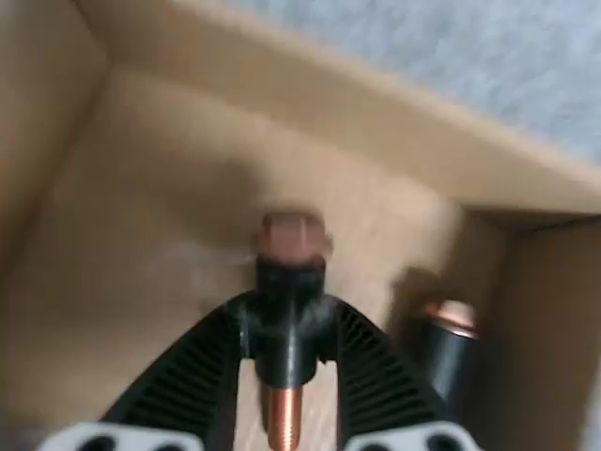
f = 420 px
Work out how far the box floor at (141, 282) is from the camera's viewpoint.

14.2 cm.

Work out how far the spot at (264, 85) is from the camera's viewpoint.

12.9 cm.

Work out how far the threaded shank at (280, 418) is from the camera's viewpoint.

13.0 cm.

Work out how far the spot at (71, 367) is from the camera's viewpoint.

13.5 cm.

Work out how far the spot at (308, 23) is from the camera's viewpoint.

16.7 cm.

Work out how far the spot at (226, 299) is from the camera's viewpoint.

14.5 cm.

